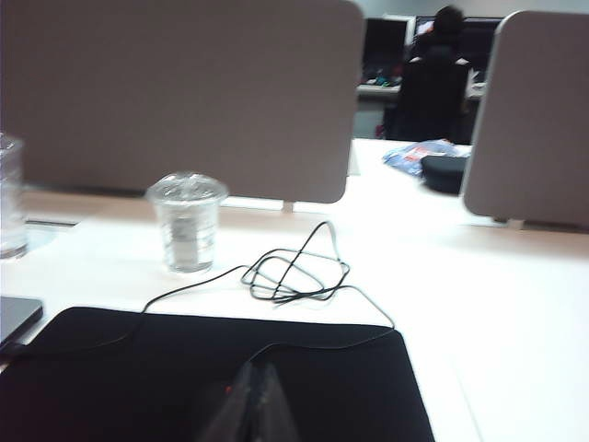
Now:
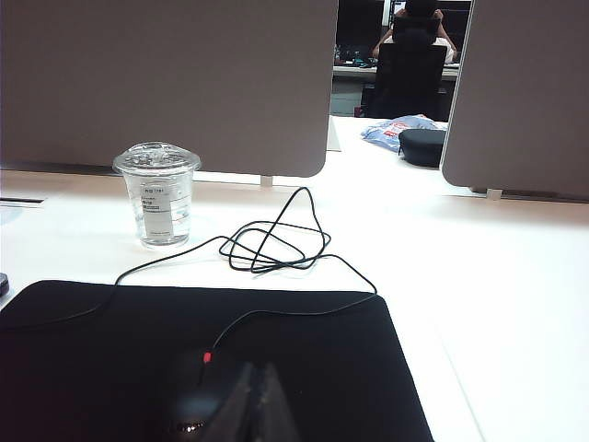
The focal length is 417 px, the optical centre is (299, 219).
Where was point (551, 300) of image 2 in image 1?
[571, 340]
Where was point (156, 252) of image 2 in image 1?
[182, 280]
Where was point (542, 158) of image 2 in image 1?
[564, 191]
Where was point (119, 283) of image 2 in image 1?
[146, 310]
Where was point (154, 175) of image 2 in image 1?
[183, 206]
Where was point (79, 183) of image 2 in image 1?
[110, 207]
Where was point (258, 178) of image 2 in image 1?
[280, 203]
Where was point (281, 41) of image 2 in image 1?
[305, 76]
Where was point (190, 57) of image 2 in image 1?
[219, 90]
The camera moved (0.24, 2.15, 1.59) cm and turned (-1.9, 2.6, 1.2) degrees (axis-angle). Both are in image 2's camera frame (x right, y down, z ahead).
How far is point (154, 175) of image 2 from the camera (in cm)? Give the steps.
In image 1: (183, 206)
Lens distortion: small
With the camera's turn undone = (183, 206) rotated by (1.9, -2.6, -1.2) degrees = (162, 195)
Disparity in y = 195 − 175 = 20 px
Pixels from centre = 195 − 219 = -24 px
Depth = (focal length × move down − pixels from centre × move ahead) ÷ disparity = (417 × 2.15 − (-24) × 1.59) ÷ 20 = (896.55 − (-38.16)) ÷ 20 = 934.71 ÷ 20 = 46.7 cm
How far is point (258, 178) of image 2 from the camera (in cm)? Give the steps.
In image 1: (280, 203)
Lens distortion: small
With the camera's turn undone = (280, 203) rotated by (1.9, -2.6, -1.2) degrees = (260, 190)
Disparity in y = 190 − 178 = 12 px
Pixels from centre = 190 − 219 = -29 px
Depth = (focal length × move down − pixels from centre × move ahead) ÷ disparity = (417 × 2.15 − (-29) × 1.59) ÷ 12 = (896.55 − (-46.11)) ÷ 12 = 942.66 ÷ 12 = 78.6 cm
